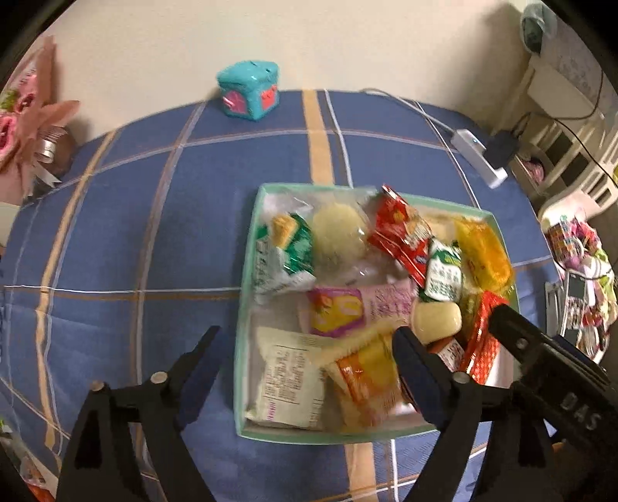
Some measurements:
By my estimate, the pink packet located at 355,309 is 6.9 inches from the camera.
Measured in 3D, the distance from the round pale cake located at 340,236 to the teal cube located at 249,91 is 10.4 inches.
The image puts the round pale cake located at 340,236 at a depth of 7.9 inches.
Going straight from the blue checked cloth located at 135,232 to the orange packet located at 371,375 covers 11.7 inches.
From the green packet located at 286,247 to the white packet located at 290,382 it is 4.0 inches.
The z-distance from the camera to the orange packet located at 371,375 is 5.9 inches.
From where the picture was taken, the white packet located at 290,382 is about 6.4 inches away.
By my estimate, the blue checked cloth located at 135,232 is 9.4 inches from the camera.
